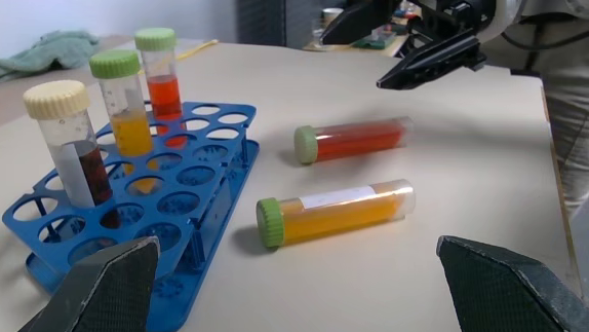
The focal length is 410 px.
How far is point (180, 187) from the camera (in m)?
0.273
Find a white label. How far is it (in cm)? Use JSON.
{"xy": [364, 192], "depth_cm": 28.9}
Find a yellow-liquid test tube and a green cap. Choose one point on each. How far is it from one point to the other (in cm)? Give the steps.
Yellow-liquid test tube: pixel (300, 219), depth ≈ 27.4 cm
Green cap: pixel (115, 64), depth ≈ 27.2 cm
Difference across the image ≈ 16.2 cm
Depth difference = 27.4 − 27.2 = 0.2 cm
Straight-line distance = √(difference across the image² + depth difference²) = √(16.2² + 0.2²) = 16.2 cm
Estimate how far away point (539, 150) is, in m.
0.390
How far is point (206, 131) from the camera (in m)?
0.347
